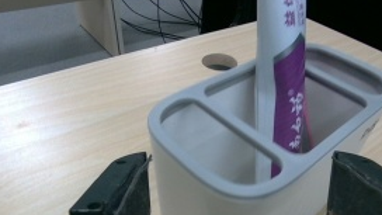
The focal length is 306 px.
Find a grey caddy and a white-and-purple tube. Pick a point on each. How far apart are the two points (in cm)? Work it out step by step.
Grey caddy: pixel (249, 193), depth ≈ 11.8 cm
White-and-purple tube: pixel (284, 73), depth ≈ 17.5 cm
Difference across the image ≈ 6.6 cm
Depth difference = 17.5 − 11.8 = 5.7 cm
Distance = √(difference across the image² + depth difference²) = √(6.6² + 5.7²) = 8.7 cm
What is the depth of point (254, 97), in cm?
19.9
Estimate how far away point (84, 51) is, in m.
1.69
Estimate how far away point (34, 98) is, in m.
0.33
